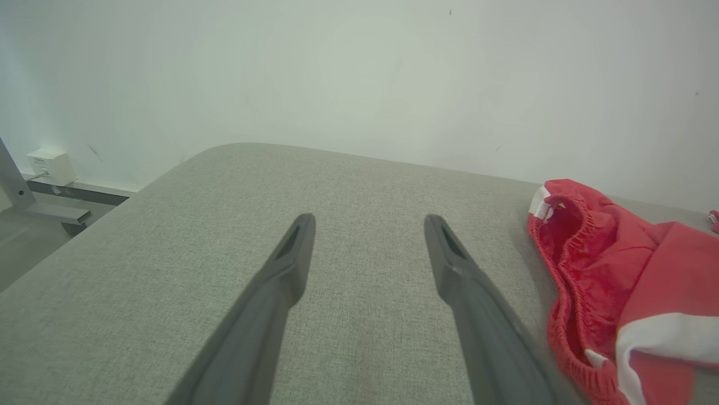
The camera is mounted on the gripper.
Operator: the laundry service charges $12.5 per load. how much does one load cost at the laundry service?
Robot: $12.5 per load
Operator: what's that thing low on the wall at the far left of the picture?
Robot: it's a small white box, maybe an electrical outlet or socket.
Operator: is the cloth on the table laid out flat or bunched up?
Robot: it's bunched up in a loose heap.
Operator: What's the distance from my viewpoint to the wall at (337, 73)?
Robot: 569 mm
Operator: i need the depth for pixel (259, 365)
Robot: 61 mm
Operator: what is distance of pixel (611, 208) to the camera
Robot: 270 mm
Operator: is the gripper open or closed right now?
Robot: it's open
